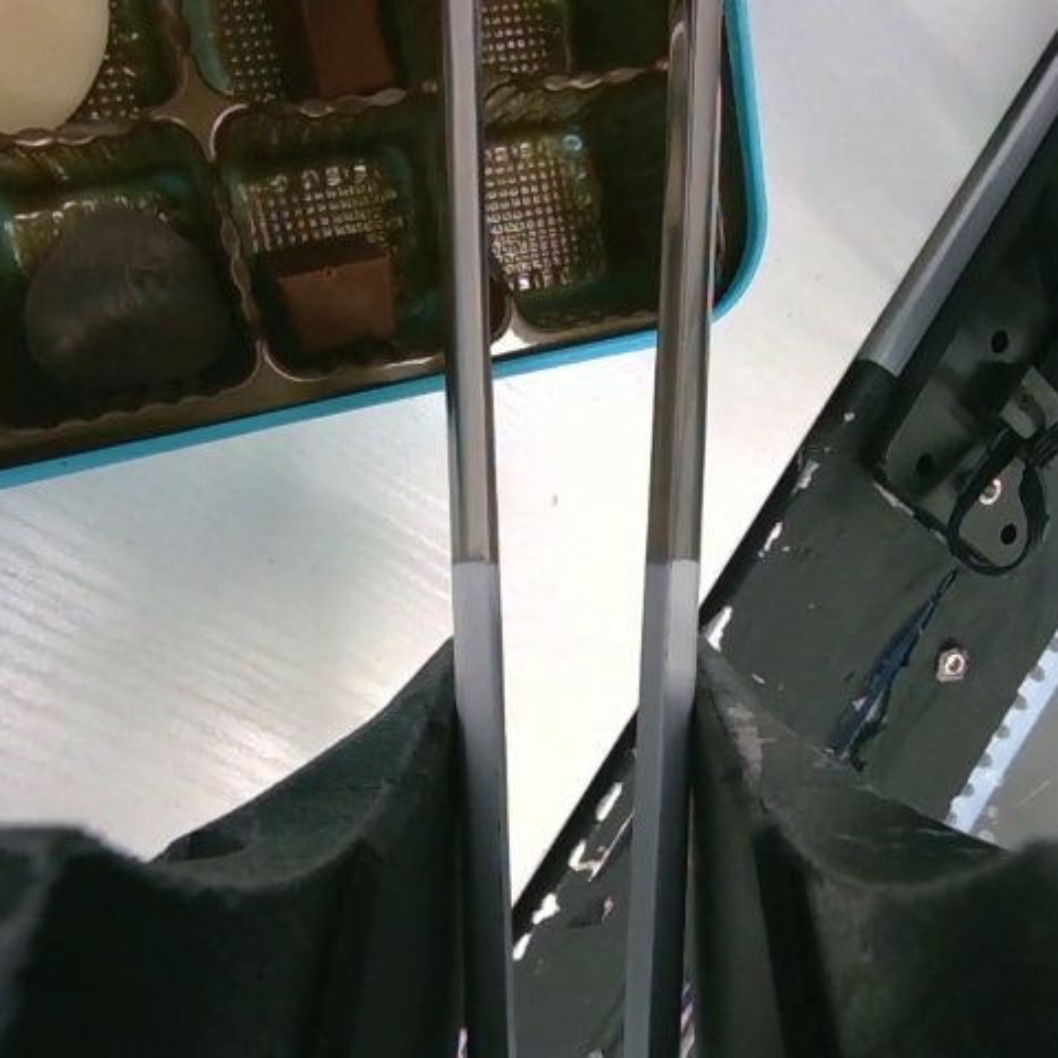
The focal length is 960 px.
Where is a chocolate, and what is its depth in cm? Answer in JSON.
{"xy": [124, 307], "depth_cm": 16.8}
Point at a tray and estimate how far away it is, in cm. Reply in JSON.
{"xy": [201, 142], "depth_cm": 15.6}
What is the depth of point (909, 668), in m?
0.285
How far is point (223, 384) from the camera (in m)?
0.156
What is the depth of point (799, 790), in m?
0.086
